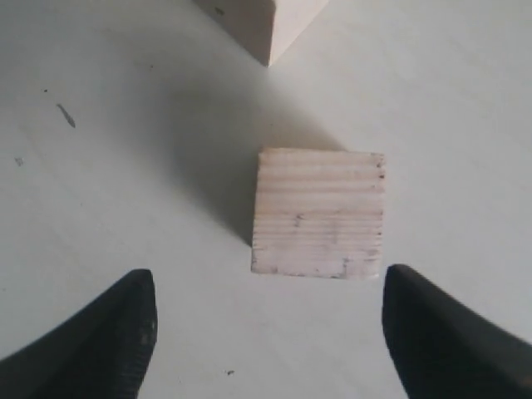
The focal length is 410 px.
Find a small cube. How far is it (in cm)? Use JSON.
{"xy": [320, 207], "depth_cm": 16.1}
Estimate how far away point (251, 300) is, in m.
0.21
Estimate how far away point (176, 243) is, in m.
0.21
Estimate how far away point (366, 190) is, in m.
0.16
